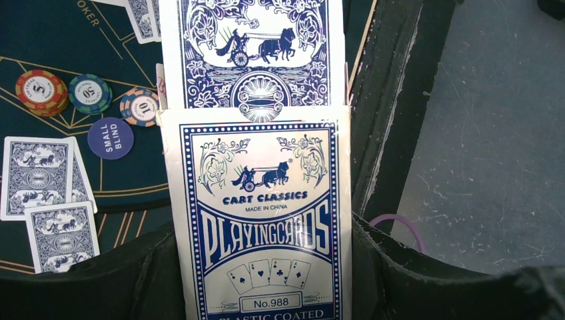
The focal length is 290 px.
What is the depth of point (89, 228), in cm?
31.3
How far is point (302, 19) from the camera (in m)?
0.099
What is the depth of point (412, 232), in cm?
39.4
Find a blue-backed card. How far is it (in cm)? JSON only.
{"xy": [38, 157], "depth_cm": 30.4}
